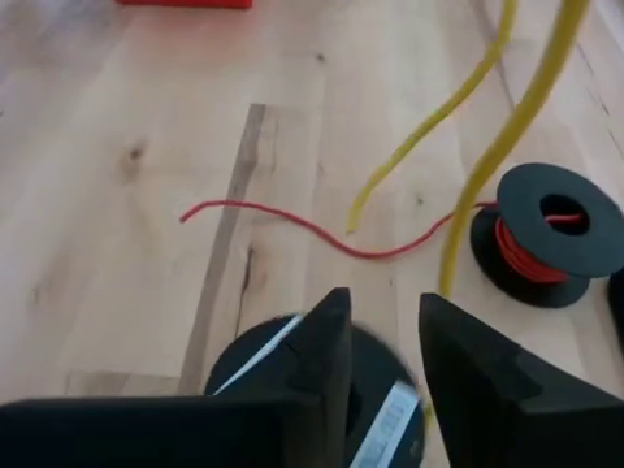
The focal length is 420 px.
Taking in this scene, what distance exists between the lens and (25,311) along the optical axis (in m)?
0.176

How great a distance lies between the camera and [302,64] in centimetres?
28.8

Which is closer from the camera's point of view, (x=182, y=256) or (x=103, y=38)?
(x=182, y=256)

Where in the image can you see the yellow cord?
(521, 117)

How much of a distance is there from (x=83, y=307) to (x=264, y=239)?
0.080m

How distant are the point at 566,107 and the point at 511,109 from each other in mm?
48

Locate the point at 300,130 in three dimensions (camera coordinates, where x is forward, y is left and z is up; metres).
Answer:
(0.251, 0.006, 0.061)

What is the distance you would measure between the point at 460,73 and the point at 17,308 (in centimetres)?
30.0

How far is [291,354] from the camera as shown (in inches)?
2.76

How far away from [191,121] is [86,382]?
14.6cm

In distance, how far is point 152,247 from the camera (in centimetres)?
19.7

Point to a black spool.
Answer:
(246, 354)

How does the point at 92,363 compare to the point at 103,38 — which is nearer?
the point at 92,363

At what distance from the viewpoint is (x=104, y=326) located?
175mm

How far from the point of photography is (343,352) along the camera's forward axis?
0.261 feet

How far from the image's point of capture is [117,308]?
180 mm

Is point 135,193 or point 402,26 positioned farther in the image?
point 402,26

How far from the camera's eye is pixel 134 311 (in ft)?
0.591

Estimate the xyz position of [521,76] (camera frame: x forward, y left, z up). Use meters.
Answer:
(0.312, -0.162, 0.122)
